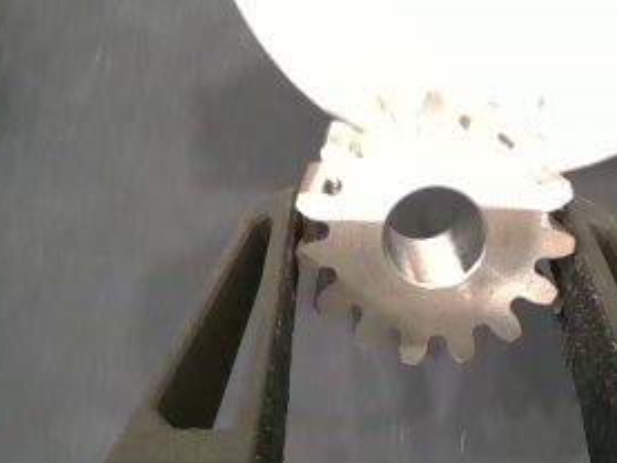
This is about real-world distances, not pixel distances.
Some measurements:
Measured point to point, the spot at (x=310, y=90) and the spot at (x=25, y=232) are 3 inches apart.
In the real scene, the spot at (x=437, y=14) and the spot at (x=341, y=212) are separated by 3 inches, point to point.
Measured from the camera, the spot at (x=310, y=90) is 6 inches away.
